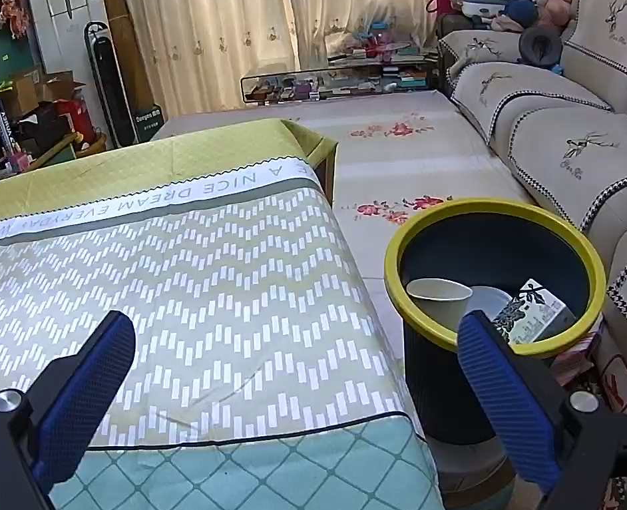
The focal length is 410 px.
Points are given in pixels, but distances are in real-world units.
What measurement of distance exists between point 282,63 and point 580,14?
207.1cm

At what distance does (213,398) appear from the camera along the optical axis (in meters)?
0.243

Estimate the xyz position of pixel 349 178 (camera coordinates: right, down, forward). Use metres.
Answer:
(0.139, -0.297, 1.563)

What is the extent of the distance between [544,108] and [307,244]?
1.333 meters

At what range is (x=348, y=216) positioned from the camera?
4.433 ft

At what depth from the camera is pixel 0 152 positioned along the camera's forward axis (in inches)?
68.31

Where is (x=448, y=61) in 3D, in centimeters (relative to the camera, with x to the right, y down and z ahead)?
(81.8, -111.7, 212.4)

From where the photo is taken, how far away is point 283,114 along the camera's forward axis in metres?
2.328

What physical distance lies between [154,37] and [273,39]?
90.9 centimetres

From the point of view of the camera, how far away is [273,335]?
28.3cm

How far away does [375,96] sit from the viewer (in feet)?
7.851

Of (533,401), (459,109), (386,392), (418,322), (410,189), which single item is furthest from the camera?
(459,109)

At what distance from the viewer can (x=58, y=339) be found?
0.290 m

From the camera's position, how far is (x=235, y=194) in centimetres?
44.8

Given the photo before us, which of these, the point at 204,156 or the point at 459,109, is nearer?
the point at 204,156

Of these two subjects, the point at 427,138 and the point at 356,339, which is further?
the point at 427,138

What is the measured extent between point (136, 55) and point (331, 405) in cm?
309.4

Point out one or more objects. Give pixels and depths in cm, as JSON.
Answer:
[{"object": "black-and-white printed carton", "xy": [532, 315], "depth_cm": 37.0}, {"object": "tan paper cup", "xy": [439, 295], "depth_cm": 42.4}]
